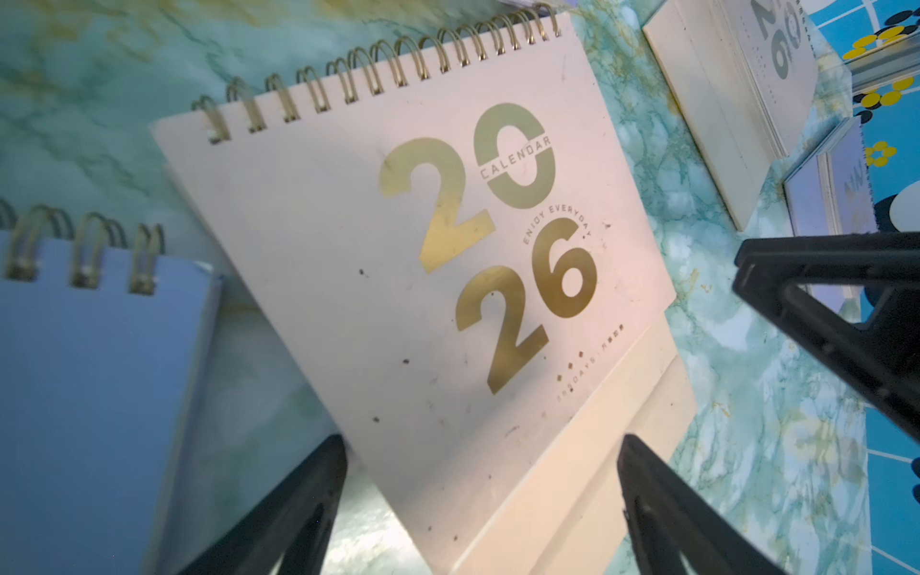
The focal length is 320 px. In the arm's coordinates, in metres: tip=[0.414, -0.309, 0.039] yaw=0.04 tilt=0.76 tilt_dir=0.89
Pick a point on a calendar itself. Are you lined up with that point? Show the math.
Calendar itself: at (413, 194)
Spot straight below the gripper: (454, 436)
Offset right in the picture ≈ -0.015 m
Offset up in the picture ≈ 0.074 m
Picture right, in the arm's axes = (cos(yaw), sin(yaw)) = (cos(0.04), sin(0.04)) = (0.999, 0.040)
Picture up, in the arm's axes = (-sin(yaw), cos(yaw)) = (-0.040, 0.999)
Move = offset right × picture right + offset up × picture up = -0.015 × (0.999, 0.040) + 0.074 × (-0.040, 0.999) = (-0.018, 0.073) m
Target = tip + move = (0.414, -0.309) + (-0.018, 0.073) = (0.396, -0.236) m
Length of the move = √((-0.018)² + 0.073²) = 0.075 m
Lined up (within 0.02 m)? 0.075 ≥ 0.02, so no
